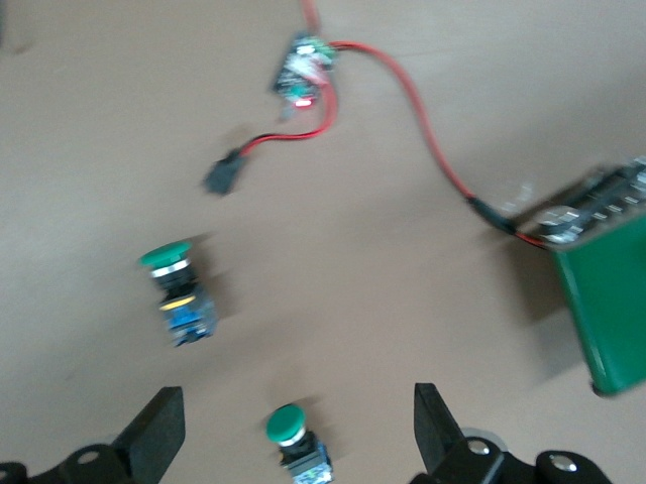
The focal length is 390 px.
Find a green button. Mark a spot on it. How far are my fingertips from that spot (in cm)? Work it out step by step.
Where the fingertips would meet: at (301, 394), depth ≈ 16.4 cm
Green button: at (286, 422), depth ≈ 35.6 cm
Forward = object depth − fingertip depth = 35.6 − 16.4 = 19.2 cm
Right of the fingertips ≈ -2.6 cm
Down from the fingertips ≈ 9.9 cm
Distance = √(forward² + right² + down²) = √(19.2² + (-2.6)² + 9.9²) = 21.8 cm
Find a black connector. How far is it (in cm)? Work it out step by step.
Location: (218, 182)
Opposite edges: (213, 192), (235, 149)
Size in pixels = √((235 − 213)² + (192 − 149)²) = 48 px
Actual size ≈ 3.8 cm
Distance = focal length × actual size / size in pixels = 390 × 3.8 / 48 = 30.9 cm
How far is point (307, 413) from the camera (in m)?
0.382
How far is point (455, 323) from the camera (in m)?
0.383
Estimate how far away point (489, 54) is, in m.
0.332
